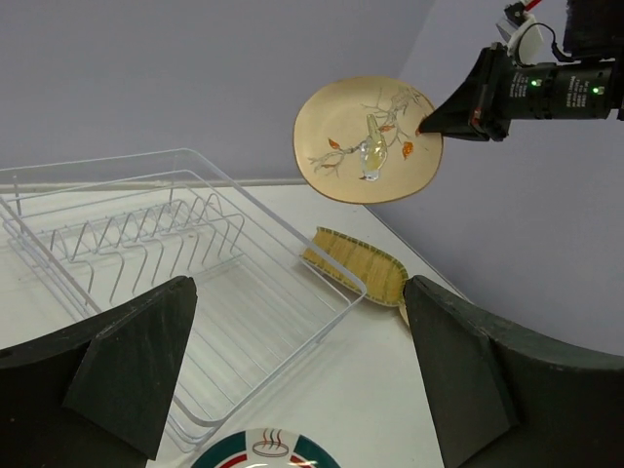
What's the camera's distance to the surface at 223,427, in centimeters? 42.6 cm
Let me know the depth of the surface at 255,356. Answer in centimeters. 51.7 cm
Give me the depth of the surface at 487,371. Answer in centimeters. 8.3 cm
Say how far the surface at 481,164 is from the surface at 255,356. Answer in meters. 0.645 m
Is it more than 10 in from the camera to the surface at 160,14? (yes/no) Yes
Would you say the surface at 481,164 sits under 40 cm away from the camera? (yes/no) No
